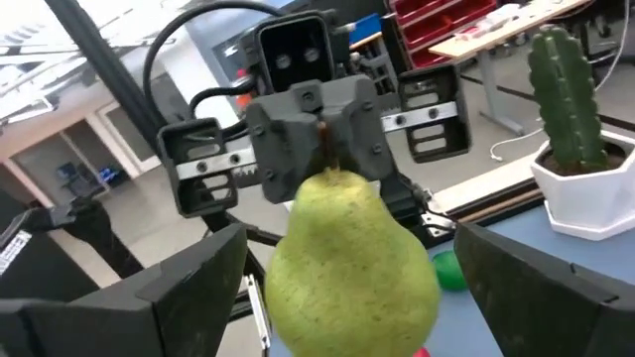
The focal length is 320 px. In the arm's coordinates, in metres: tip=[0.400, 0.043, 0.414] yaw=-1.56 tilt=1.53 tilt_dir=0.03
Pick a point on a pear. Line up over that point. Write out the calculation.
Pear: at (353, 293)
Going straight down, the gripper lands at: (391, 312)
Offset right in the picture ≈ -0.010 m
Offset up in the picture ≈ 0.004 m
Picture right, in the arm's axes = (cos(yaw), sin(yaw)) = (cos(-1.56), sin(-1.56)) = (0.011, -1.000)
Picture up, in the arm's axes = (-sin(yaw), cos(yaw)) = (1.000, 0.011)
Move = offset right * picture right + offset up * picture up = -0.010 * (0.011, -1.000) + 0.004 * (1.000, 0.011) = (0.004, 0.010) m
New position = tip + move = (0.400, 0.043) + (0.004, 0.010) = (0.404, 0.053) m
Length of the move = sqrt(0.004^2 + 0.010^2) = 0.011 m
Already lined up (within 0.02 m)? 0.011 < 0.02, so yes
